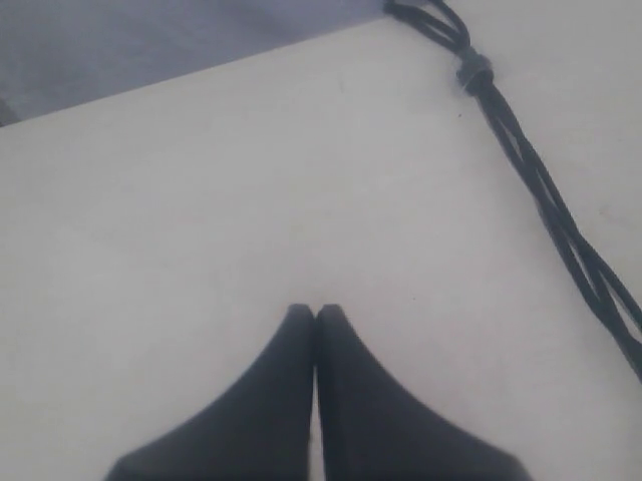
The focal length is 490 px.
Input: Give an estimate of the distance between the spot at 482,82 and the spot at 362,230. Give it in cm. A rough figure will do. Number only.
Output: 17
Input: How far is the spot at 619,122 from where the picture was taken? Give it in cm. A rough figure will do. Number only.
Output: 40
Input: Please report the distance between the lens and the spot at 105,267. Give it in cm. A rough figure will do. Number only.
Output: 40
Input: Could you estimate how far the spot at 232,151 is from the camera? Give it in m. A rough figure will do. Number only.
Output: 0.44
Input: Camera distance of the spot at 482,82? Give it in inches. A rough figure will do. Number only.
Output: 17
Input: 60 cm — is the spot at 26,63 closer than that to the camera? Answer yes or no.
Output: no
